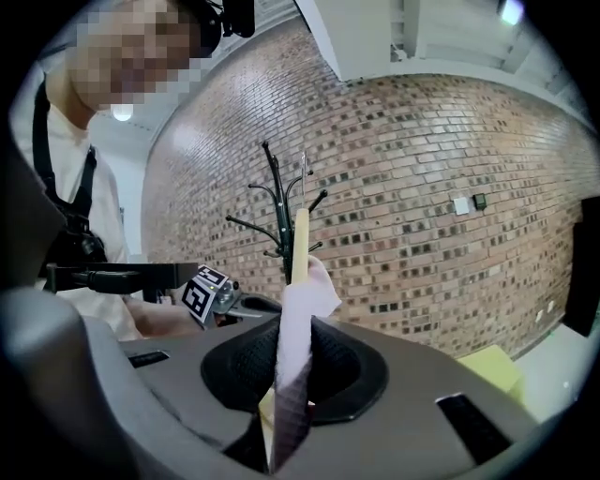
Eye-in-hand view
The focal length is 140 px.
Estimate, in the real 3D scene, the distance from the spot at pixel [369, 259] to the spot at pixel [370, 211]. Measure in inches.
10.9 in.
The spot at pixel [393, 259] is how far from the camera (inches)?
28.4 in.
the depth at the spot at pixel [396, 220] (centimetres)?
70.6 cm.
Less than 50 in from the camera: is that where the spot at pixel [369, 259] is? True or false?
True.
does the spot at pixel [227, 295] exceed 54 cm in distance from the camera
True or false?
False.
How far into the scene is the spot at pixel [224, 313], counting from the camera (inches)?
8.1 in.
